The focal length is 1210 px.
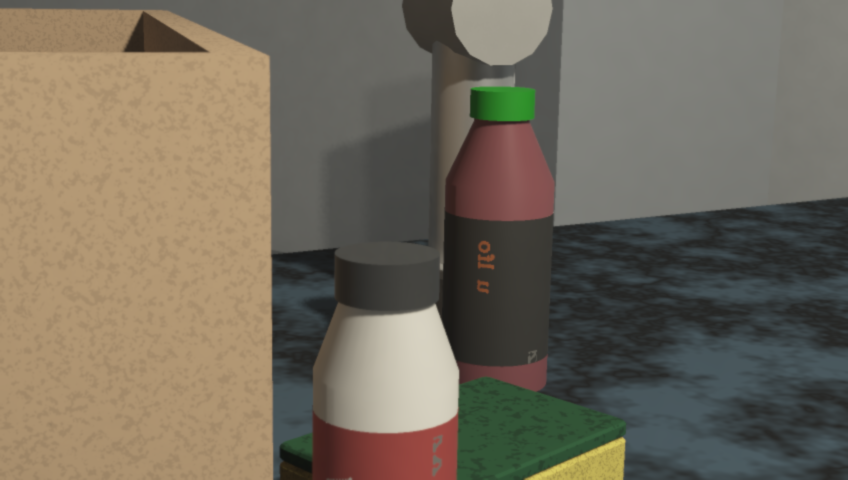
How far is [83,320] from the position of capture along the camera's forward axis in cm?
31.4

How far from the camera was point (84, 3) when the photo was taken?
402.0 centimetres

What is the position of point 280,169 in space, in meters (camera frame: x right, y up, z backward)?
(-0.438, 0.215, -3.689)

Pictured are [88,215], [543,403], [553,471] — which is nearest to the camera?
[88,215]

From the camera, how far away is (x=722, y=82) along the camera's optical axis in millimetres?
2020

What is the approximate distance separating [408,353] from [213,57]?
3.76 inches

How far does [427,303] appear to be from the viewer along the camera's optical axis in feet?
1.107

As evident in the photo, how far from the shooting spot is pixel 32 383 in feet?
1.029

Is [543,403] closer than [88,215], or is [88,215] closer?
[88,215]

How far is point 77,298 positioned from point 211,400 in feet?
0.149

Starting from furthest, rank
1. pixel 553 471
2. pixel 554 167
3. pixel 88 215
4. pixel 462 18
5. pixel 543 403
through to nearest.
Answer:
pixel 554 167, pixel 462 18, pixel 543 403, pixel 553 471, pixel 88 215

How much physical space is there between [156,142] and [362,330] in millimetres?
76

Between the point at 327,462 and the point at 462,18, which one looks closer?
the point at 327,462

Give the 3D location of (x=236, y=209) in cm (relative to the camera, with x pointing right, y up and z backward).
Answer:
(-4.9, 0.8, -31.8)

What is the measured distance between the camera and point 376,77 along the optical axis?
3443 millimetres

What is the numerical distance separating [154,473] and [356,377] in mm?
60

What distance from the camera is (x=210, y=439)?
33.0cm

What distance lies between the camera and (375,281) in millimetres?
331

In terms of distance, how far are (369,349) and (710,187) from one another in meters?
1.795

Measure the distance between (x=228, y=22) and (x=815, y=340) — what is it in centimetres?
322.6

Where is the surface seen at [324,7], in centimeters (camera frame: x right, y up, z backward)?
(-28.8, 67.3, -349.9)

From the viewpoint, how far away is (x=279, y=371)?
23.43 inches
